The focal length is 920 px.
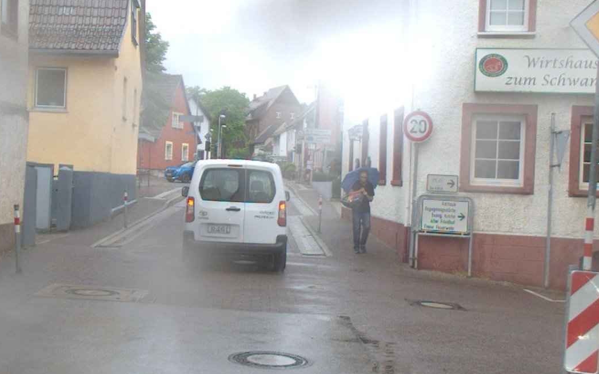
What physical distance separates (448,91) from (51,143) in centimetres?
1955

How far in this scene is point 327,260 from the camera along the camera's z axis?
18.1 m

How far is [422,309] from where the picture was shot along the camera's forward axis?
7.61m

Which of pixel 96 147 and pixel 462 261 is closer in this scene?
pixel 462 261

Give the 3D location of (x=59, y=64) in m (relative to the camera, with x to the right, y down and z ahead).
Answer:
(-6.73, -3.28, 25.51)

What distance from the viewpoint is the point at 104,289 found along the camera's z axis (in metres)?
12.1

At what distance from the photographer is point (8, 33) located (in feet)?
50.0

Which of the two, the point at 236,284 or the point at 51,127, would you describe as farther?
the point at 51,127

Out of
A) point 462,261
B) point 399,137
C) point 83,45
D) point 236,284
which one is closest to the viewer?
point 462,261

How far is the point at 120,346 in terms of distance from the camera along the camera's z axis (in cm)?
844

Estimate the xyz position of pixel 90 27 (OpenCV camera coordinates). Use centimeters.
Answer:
(-600, -438, 2615)

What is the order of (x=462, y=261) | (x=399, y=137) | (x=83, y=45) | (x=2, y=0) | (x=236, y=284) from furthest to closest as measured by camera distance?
(x=83, y=45) > (x=399, y=137) > (x=2, y=0) > (x=236, y=284) > (x=462, y=261)

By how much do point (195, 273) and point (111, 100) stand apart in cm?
1192

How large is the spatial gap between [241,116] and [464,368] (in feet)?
27.2

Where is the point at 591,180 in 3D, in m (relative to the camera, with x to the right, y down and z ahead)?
(5.51, -0.11, 17.86)

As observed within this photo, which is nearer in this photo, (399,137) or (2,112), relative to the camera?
(2,112)

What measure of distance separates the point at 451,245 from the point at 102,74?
19.6 m

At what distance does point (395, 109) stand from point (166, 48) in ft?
104

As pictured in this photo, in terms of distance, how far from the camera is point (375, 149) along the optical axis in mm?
24126

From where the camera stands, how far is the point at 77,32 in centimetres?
2573

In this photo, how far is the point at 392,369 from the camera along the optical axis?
24.7 feet

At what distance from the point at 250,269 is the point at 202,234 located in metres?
1.18

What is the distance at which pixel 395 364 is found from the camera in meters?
7.64
